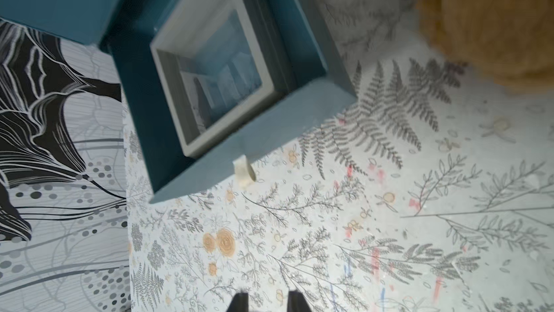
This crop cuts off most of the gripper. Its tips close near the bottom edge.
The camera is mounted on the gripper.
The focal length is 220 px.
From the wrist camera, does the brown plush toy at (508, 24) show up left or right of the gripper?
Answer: right
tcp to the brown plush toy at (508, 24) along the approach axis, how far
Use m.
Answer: 0.064
